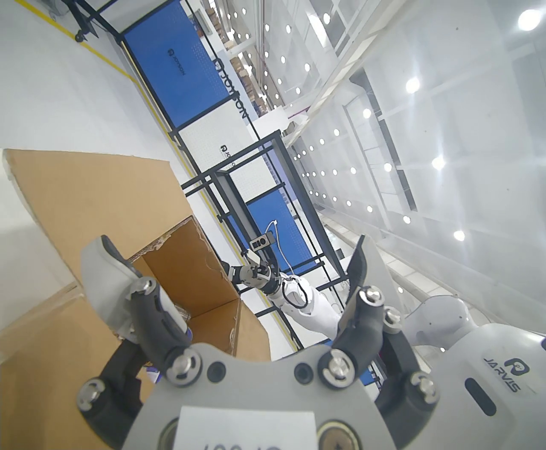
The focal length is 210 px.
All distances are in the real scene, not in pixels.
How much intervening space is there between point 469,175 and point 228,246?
4878 millimetres

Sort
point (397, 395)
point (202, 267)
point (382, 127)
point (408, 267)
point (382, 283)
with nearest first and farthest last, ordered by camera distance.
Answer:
point (397, 395) < point (382, 283) < point (202, 267) < point (382, 127) < point (408, 267)

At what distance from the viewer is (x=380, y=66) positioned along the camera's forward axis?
162.61 inches

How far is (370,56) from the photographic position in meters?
4.20

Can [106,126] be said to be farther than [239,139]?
No

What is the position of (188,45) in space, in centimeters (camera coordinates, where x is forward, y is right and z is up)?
(259.9, -96.9, 246.2)

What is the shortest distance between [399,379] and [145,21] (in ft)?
13.55

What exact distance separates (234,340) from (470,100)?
5.32m

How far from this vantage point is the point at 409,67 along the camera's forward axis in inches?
146.18

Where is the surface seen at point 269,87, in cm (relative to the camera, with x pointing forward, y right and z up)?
(581.4, 25.4, 410.7)

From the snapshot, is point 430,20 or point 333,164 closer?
point 430,20

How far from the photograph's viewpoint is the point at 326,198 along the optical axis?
22.289 ft

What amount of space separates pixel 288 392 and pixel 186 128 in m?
3.36

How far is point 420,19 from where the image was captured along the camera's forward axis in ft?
10.34

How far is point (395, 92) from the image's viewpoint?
4173 millimetres

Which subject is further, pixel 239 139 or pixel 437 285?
pixel 437 285

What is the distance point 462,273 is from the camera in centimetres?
459.8

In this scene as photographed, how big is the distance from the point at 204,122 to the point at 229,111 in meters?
0.38

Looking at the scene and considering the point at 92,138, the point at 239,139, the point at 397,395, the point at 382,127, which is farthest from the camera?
the point at 382,127

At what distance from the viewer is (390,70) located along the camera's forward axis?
13.186ft

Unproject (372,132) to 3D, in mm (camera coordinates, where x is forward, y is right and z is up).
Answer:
(5043, 2808, 2428)

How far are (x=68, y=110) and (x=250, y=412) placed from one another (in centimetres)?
200.6

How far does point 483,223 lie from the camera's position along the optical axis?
3.95 metres
